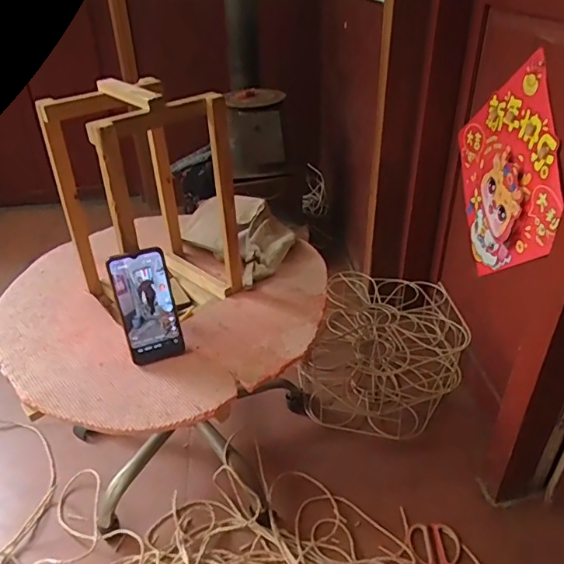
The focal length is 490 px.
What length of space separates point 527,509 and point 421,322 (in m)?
0.430

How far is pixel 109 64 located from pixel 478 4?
1.217m

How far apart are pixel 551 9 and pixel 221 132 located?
44.8cm

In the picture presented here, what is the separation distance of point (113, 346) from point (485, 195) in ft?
2.392

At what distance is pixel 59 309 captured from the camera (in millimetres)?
810

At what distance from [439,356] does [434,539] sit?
36.7 centimetres

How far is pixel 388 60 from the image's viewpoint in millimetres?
1009

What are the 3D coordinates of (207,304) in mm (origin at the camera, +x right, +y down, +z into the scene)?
(-123, 38, 822)

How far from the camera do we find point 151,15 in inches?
59.20

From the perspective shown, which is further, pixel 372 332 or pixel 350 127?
pixel 350 127

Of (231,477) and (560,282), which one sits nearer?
(560,282)

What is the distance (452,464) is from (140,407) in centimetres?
65.5

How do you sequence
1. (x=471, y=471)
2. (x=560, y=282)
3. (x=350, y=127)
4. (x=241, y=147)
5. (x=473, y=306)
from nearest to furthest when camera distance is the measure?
(x=560, y=282) < (x=471, y=471) < (x=473, y=306) < (x=241, y=147) < (x=350, y=127)

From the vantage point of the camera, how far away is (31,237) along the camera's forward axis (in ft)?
5.130

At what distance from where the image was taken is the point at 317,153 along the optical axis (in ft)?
6.064

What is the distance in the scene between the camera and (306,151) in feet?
6.163

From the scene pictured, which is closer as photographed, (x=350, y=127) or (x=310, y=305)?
(x=310, y=305)

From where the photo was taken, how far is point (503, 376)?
983 millimetres

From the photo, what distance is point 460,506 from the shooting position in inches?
35.82

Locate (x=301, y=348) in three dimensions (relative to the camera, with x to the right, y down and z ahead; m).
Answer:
(0.028, 0.098, 0.727)

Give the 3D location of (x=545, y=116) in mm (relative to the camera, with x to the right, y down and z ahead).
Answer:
(405, -254, 761)

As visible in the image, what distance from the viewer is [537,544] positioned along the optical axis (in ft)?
2.831

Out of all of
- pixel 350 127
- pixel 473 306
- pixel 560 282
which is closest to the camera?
pixel 560 282
